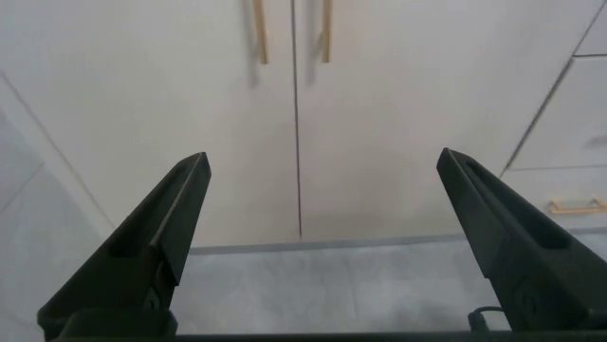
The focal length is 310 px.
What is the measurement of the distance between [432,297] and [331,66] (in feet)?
1.87

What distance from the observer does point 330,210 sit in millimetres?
592

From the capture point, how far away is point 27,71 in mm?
382

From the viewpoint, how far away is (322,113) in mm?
446

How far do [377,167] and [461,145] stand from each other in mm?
141

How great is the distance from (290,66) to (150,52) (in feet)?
0.56

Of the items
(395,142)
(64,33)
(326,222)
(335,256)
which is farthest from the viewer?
(335,256)

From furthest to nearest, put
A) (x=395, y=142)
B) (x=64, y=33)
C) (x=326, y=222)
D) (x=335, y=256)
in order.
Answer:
(x=335, y=256), (x=326, y=222), (x=395, y=142), (x=64, y=33)

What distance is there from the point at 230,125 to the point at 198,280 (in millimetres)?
432

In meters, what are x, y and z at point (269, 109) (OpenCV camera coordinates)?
(-0.047, -0.089, 0.436)

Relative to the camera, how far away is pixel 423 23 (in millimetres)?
371

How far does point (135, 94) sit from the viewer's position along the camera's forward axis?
1.335 ft

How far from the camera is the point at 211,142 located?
18.37 inches

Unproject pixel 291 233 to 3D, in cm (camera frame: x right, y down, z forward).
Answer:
(-2.3, 12.1, 63.0)

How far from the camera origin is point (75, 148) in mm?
461

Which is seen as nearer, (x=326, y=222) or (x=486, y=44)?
(x=486, y=44)

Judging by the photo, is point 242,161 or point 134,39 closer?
point 134,39

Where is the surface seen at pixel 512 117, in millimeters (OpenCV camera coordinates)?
(327, -87, 482)

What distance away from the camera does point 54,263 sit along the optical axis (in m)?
0.51

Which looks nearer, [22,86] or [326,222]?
[22,86]

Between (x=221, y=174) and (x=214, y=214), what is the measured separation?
0.345ft

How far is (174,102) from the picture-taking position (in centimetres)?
41.7

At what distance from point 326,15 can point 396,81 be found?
0.13 meters
